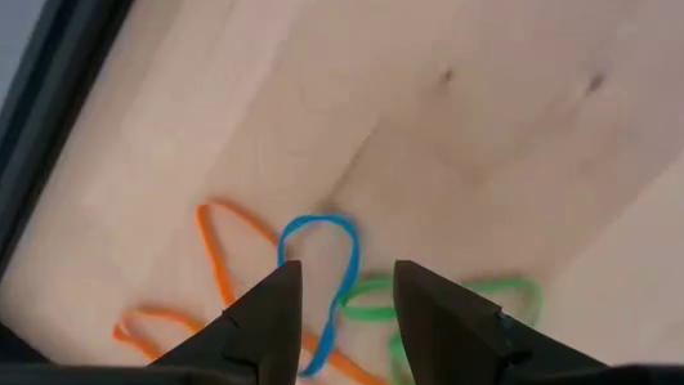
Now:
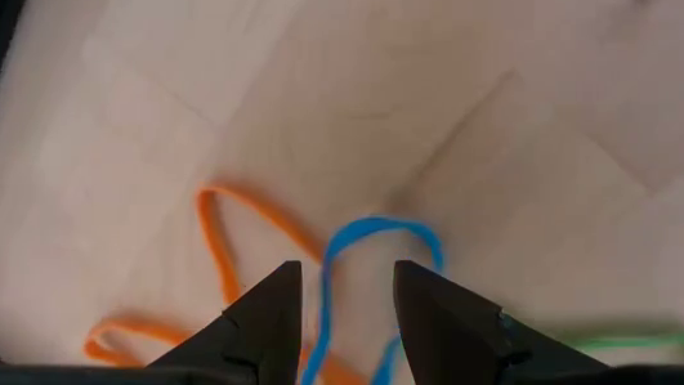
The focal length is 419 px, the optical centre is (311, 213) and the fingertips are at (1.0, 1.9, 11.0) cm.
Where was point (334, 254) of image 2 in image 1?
[285, 241]
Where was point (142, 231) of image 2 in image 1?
[158, 238]
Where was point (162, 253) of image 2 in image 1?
[173, 253]
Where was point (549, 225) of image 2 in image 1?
[421, 214]
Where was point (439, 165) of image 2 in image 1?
[349, 179]
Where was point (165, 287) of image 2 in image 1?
[174, 281]
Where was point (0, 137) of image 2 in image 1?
[60, 184]
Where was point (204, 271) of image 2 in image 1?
[202, 264]
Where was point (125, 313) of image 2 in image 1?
[144, 303]
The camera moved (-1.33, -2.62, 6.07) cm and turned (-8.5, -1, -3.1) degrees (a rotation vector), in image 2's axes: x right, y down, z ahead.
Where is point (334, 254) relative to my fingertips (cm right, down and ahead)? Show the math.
Same point in image 1: (285, 241)
Lens distortion: small
With the camera's turn undone = (285, 241) rotated by (8.5, 1, 3.1) degrees = (293, 178)
Shift in y = 178 - 254 = -76 px
Pixels from centre = 178 - 213 = -35 px
Depth = (focal length * move down - pixels from centre * move ahead) / shift = (419 * (-2.62) - (-35) * 6.07) / (-76) = (-1097.78 - (-212.45)) / (-76) = -885.33 / (-76) = 11.6 cm
Right of the camera = (x - centre x) * depth / focal length = (334 - 311) * 11.6 / 419 = 0.6 cm
Down from the camera = (y - centre y) * depth / focal length = (254 - 213) * 11.6 / 419 = 1.1 cm
Offset = (right, down, depth) - fingertips = (0.6, 1.1, 11.6) - (1.0, 1.9, 11.0) = (-0.4, -0.8, 0.6) cm
Between the fingers? maybe
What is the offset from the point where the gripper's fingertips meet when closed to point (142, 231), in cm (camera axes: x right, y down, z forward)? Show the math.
Same point in image 1: (158, 238)
Lens distortion: small
With the camera's turn undone = (158, 238) rotated by (8.5, 1, 3.1) degrees = (166, 168)
Shift in y = 168 - 231 = -63 px
Pixels from centre = 168 - 213 = -45 px
Depth = (focal length * move down - pixels from centre * move ahead) / shift = (419 * (-2.62) - (-45) * 6.07) / (-63) = (-1097.78 - (-273.15)) / (-63) = -824.63 / (-63) = 13.1 cm
Right of the camera = (x - centre x) * depth / focal length = (142 - 311) * 13.1 / 419 = -5.3 cm
Down from the camera = (y - centre y) * depth / focal length = (231 - 213) * 13.1 / 419 = 0.6 cm
Offset = (right, down, depth) - fingertips = (-5.3, 0.6, 13.1) - (1.0, 1.9, 11.0) = (-6.3, -1.3, 2.1) cm
Between the fingers? no
